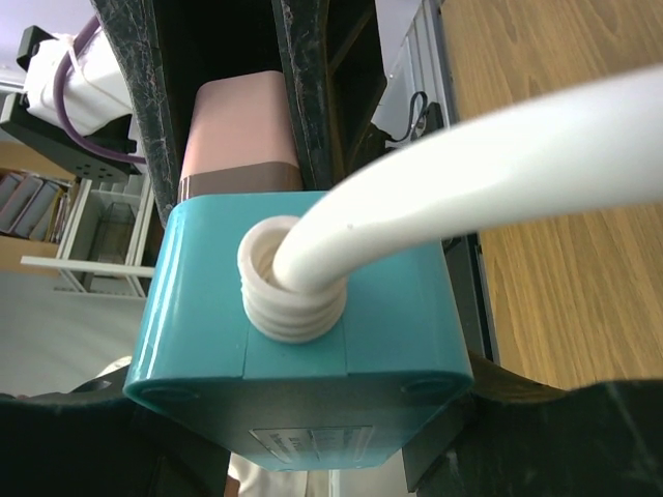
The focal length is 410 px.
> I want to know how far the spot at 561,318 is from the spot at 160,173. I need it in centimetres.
28.1cm.
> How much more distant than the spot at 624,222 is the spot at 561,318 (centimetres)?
4.0cm.
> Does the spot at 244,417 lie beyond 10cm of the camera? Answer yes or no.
No.
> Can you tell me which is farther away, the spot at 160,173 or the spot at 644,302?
The spot at 644,302.
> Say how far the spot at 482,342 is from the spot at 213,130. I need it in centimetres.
34.3cm.
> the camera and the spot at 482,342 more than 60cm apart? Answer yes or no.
No.
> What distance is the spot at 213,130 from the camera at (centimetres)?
8.7cm.
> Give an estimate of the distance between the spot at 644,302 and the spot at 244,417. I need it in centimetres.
24.5cm.
